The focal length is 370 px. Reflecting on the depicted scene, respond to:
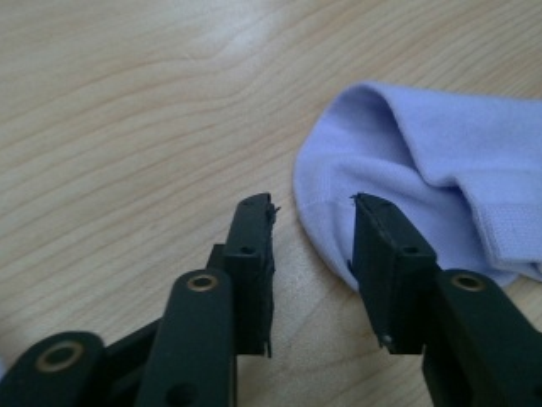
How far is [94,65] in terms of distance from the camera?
15.5 cm

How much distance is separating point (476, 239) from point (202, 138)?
0.318ft

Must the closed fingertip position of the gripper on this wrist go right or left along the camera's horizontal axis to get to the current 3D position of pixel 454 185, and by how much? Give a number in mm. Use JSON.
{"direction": "right", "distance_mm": 46}

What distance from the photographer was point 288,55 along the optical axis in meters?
0.161

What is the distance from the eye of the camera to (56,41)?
0.161m

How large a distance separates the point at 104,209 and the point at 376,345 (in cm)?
9.5

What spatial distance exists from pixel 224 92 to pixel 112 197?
0.198 ft

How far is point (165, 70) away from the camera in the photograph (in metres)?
0.154

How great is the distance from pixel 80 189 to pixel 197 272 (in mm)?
75

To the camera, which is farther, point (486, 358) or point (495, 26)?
point (495, 26)

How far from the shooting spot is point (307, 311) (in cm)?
10.7

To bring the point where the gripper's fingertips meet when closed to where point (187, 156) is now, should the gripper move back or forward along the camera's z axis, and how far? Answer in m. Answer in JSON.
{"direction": "forward", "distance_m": 0.020}

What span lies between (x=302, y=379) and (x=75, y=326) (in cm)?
6.5

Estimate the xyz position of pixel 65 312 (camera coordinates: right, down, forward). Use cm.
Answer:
(-5.9, 3.1, 10.6)

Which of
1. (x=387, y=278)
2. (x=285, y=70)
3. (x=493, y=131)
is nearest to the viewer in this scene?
(x=387, y=278)

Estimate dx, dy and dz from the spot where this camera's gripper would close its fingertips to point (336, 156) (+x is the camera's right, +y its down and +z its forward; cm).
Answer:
(1.0, -2.3, 0.7)

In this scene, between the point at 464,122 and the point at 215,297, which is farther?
the point at 464,122

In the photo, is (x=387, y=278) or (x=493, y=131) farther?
(x=493, y=131)

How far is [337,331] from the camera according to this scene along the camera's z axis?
10.5cm

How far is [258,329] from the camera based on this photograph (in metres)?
0.077

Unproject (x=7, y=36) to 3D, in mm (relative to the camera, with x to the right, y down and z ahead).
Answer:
(-115, -73, 162)

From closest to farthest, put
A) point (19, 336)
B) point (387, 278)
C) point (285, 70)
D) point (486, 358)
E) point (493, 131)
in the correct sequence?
1. point (486, 358)
2. point (387, 278)
3. point (19, 336)
4. point (493, 131)
5. point (285, 70)

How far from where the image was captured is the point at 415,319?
0.234 ft

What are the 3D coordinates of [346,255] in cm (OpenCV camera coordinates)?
(2.1, 1.5, 10.4)

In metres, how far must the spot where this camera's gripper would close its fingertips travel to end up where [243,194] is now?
0.027

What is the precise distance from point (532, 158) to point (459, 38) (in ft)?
0.254

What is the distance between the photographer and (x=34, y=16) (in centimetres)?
16.9
